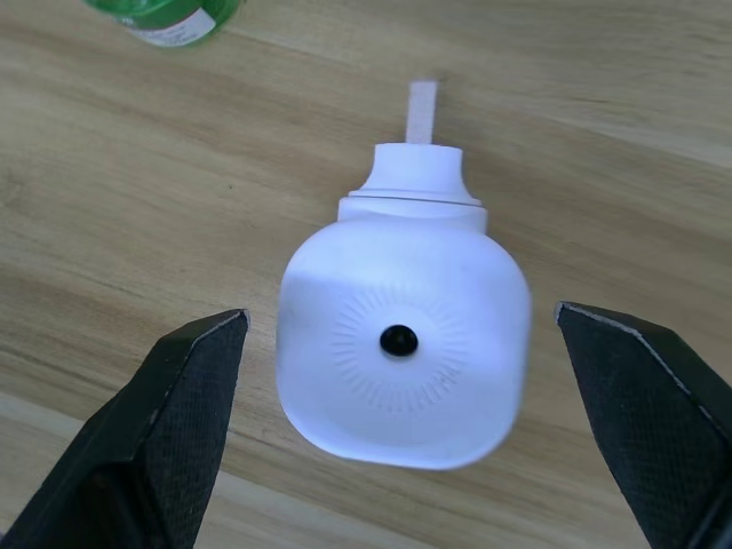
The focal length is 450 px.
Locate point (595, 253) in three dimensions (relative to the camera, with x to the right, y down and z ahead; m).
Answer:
(0.068, -0.005, 0.133)

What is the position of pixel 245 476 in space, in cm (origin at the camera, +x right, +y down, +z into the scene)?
(-4.4, 7.3, 15.9)

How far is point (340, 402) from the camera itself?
0.308 feet

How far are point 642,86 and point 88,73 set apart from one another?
0.172 metres

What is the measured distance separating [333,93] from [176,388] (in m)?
0.103

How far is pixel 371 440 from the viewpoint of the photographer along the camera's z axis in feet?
0.303

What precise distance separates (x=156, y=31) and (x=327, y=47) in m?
0.052

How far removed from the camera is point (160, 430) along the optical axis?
6.1 centimetres

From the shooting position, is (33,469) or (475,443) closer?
(475,443)

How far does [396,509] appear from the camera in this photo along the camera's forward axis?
153 mm

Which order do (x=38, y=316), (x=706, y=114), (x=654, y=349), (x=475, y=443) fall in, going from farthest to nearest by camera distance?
1. (x=38, y=316)
2. (x=706, y=114)
3. (x=475, y=443)
4. (x=654, y=349)

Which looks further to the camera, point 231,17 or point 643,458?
point 231,17

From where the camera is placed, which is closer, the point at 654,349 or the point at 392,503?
the point at 654,349

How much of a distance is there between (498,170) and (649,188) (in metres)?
0.044

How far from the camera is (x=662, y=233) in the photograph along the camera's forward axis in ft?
0.427

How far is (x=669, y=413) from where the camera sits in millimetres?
65

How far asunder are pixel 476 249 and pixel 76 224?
13.8cm

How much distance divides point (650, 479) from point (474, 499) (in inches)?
3.55

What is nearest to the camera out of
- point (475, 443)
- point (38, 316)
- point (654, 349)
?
point (654, 349)

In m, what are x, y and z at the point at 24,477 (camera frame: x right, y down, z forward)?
(-0.131, 0.079, 0.169)

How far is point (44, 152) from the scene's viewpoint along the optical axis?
15.1 centimetres

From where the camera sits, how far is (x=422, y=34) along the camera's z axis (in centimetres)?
13.2

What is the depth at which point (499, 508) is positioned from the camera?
147mm
